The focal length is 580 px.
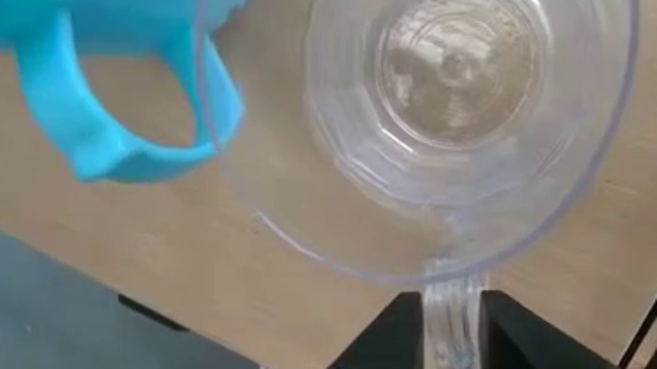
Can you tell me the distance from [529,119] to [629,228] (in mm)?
43

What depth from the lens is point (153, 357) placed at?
1304mm

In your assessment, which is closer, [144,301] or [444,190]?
[444,190]

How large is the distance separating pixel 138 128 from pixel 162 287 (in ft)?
0.186

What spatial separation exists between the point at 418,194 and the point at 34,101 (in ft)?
0.338

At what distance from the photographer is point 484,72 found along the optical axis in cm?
16.4

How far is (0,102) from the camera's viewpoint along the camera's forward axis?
224 mm

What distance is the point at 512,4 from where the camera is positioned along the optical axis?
159 millimetres

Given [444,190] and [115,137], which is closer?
[115,137]

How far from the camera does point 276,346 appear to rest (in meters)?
0.204

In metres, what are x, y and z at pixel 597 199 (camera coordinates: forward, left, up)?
(0.159, -0.077, -0.004)

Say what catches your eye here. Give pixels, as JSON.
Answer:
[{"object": "clear glass cup", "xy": [443, 72]}]

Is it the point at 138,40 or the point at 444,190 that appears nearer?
the point at 138,40

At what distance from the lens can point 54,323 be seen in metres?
1.375

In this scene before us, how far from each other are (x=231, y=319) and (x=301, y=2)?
0.358ft

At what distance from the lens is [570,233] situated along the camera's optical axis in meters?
0.163

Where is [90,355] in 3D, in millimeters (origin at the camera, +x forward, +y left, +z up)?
(1357, 530, -387)

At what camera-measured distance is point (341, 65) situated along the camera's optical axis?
0.587 ft
